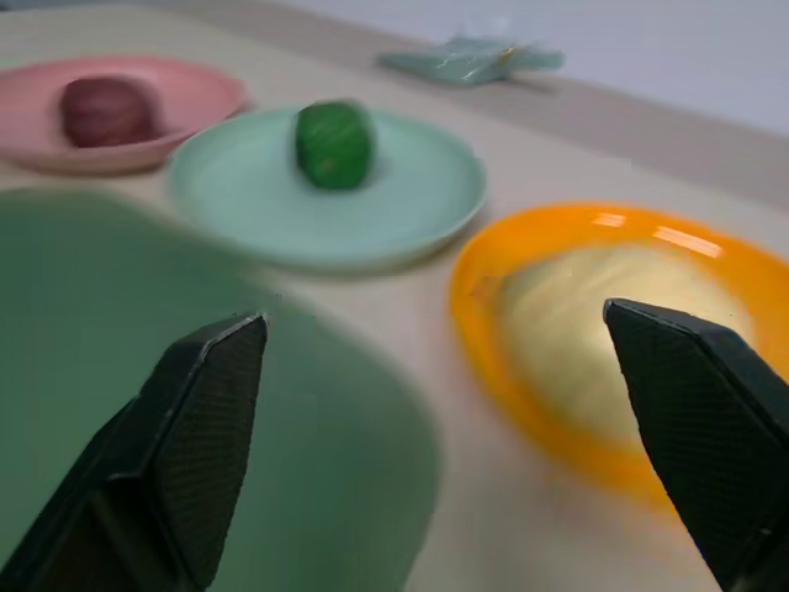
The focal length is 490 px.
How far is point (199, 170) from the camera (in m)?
0.310
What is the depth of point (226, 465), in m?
0.075
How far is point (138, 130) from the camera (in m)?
0.308
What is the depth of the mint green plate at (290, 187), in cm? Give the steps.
Actual size ≈ 18.4 cm
Endpoints: (168, 184), (484, 194)
Size in pixels = √((484 - 168)² + (194 - 184)²) = 316 px
Distance from the camera = focal length · actual size / size in pixels = 490 · 18.4 / 316 = 28.5 cm
